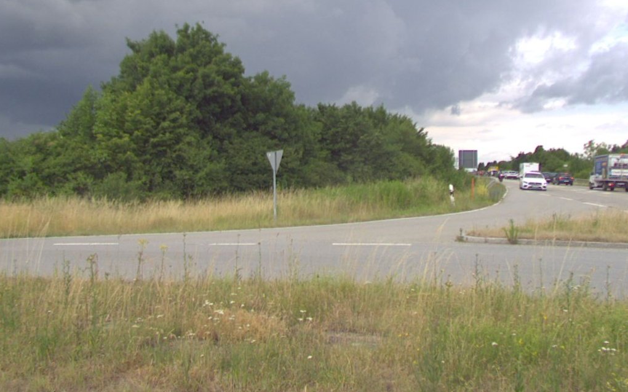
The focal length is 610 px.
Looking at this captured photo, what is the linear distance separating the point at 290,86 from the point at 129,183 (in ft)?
38.4

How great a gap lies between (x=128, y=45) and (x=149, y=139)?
7835mm

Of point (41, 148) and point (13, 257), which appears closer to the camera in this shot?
point (13, 257)

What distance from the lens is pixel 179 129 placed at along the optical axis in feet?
102

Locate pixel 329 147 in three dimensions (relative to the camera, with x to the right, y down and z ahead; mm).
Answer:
(960, -3039, 39759)

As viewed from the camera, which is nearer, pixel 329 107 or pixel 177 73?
pixel 177 73

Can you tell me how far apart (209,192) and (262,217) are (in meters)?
8.76

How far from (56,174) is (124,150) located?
3.20m

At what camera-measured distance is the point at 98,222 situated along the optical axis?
738 inches

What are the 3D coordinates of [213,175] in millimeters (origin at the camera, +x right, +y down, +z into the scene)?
(-4979, -992, 29937)

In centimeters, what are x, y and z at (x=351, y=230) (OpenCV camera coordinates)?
(98, 89, 1659)

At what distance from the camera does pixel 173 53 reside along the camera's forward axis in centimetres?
3314

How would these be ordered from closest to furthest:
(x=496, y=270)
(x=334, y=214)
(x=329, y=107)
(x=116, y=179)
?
(x=496, y=270)
(x=334, y=214)
(x=116, y=179)
(x=329, y=107)

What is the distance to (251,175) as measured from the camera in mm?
31639

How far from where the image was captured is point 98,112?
2977cm

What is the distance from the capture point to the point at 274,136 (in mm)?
34030

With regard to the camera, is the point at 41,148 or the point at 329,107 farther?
the point at 329,107

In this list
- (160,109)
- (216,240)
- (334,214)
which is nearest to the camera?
(216,240)

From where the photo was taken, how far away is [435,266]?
31.6 feet

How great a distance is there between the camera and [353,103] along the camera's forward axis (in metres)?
41.4

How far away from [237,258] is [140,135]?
20.1 meters

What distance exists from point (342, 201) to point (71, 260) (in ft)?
48.6

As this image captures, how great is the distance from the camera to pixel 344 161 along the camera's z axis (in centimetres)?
3944
